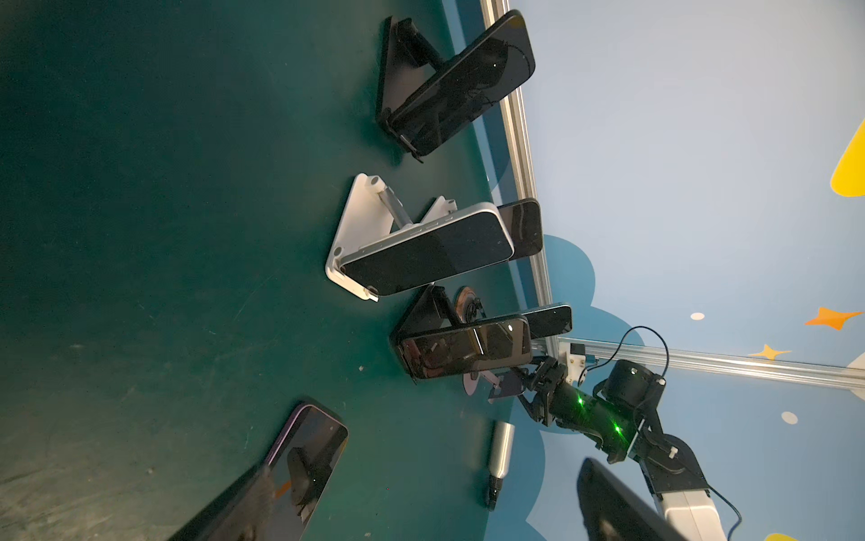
- Depth estimate for the white folding stand seen at (367, 217), please. (in mm)
= 307
- Depth estimate for the phone seen at (454, 245), please. (in mm)
= 247
- Sideways move to line up with the phone seen at (454, 245), please. (in mm) Use signs: + is right.
= 27
- What is the lateral distance, with direction, from the gripper tips to the white folding stand seen at (367, 217) (mm)? Use signs: + is right.
= -55
- In the wrist cam view, is the phone seen at (454, 245) up or down from where the gripper points, and by how much (mm)? Positive means up.
= 13
